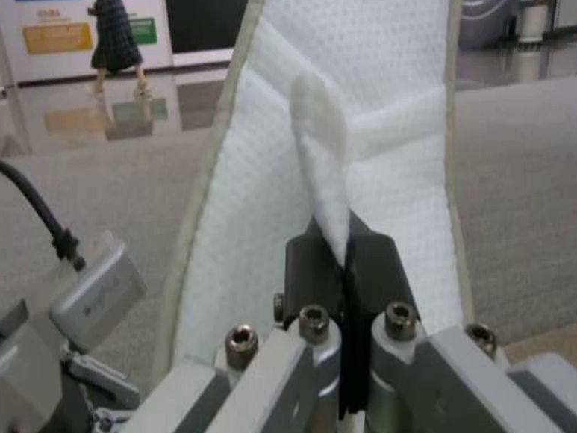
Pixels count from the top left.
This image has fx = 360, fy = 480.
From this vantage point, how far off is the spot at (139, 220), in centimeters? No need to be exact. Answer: 131 centimeters
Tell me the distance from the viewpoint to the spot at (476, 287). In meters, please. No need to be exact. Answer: 0.79 meters
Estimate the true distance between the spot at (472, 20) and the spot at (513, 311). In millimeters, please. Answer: 4179 millimeters
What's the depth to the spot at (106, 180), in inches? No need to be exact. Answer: 67 inches
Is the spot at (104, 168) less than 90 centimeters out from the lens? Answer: no
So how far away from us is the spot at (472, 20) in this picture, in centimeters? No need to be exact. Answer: 407 centimeters
